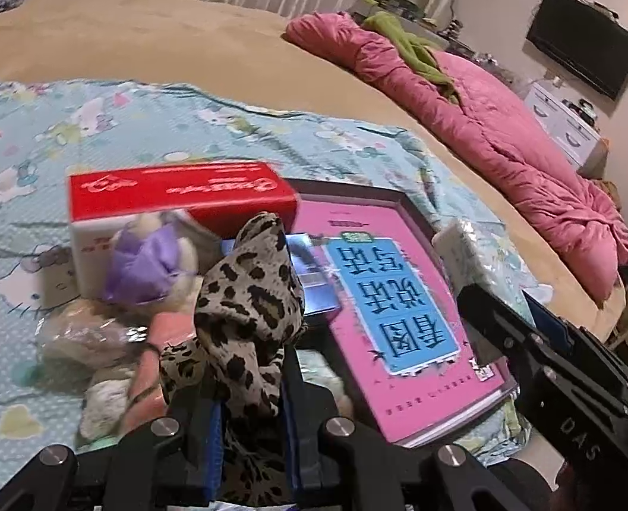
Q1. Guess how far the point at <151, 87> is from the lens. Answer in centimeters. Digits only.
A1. 53

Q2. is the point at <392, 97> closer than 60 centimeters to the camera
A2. no

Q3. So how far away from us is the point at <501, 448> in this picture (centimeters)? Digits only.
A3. 31

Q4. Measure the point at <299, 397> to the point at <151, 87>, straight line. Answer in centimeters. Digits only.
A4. 61

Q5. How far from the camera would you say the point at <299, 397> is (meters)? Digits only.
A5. 0.09

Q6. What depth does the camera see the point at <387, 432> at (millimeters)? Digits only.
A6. 267

